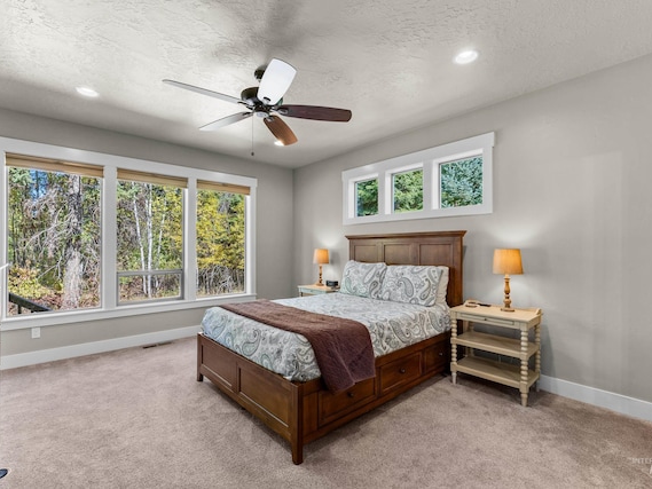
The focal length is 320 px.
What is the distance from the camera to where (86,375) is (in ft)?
10.8

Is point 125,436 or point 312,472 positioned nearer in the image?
point 312,472

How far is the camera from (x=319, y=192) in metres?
5.49

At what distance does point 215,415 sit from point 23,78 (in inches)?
132

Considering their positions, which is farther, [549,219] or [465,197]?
[465,197]

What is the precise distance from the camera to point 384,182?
14.6 ft

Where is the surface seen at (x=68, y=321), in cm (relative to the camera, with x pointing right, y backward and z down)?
(-306, -381, 91)

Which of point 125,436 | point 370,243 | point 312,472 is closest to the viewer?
point 312,472

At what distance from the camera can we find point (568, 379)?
2.83m

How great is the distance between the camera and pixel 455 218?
12.1 ft

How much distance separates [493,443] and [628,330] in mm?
1519

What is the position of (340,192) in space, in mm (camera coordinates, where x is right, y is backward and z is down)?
(241, -5087, -828)

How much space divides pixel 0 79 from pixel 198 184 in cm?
230

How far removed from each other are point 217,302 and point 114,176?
2.25 meters

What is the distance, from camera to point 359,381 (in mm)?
2346

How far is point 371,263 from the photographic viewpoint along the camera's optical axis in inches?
165

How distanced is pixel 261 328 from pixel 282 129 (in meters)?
1.69

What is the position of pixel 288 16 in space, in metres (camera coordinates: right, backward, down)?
(-0.25, -2.08, -1.49)

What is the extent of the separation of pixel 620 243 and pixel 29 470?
444 cm

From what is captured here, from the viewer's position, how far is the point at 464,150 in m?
3.55

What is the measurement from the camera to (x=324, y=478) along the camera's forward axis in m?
1.83

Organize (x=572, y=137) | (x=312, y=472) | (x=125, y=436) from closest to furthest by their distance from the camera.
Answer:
(x=312, y=472), (x=125, y=436), (x=572, y=137)

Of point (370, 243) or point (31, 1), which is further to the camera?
point (370, 243)
